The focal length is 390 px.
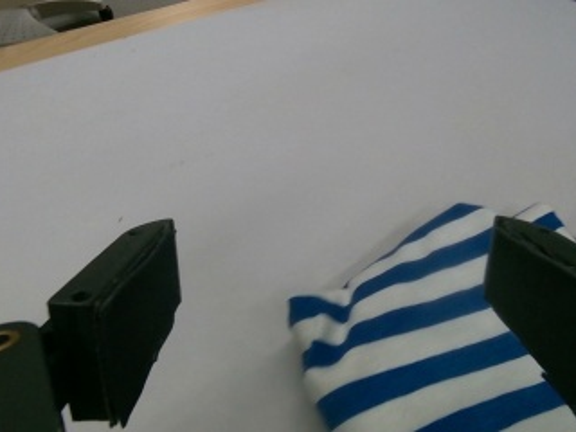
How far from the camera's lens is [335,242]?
194 millimetres

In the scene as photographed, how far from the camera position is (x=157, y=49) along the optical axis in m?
0.331

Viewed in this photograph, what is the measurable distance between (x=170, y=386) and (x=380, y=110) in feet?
0.684

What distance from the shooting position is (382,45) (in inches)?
12.70

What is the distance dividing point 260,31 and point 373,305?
277mm

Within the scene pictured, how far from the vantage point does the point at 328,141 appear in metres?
0.244

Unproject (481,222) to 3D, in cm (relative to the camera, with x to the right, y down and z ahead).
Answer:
(9.8, 0.3, 19.8)

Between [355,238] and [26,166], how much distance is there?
203 millimetres

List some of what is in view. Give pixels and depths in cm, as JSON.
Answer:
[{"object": "striped cloth", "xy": [450, 332], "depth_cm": 16.1}]

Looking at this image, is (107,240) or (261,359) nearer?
(261,359)

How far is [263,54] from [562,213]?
24.0 centimetres

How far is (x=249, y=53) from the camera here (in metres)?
0.322

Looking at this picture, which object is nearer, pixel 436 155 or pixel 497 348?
pixel 497 348

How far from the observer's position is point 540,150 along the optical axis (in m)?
0.233

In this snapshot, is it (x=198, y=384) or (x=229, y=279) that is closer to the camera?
(x=198, y=384)

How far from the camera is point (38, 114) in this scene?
0.274 meters

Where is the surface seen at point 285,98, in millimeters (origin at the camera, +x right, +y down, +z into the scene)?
(-2, -84, 277)

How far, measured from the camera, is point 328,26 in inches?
13.79
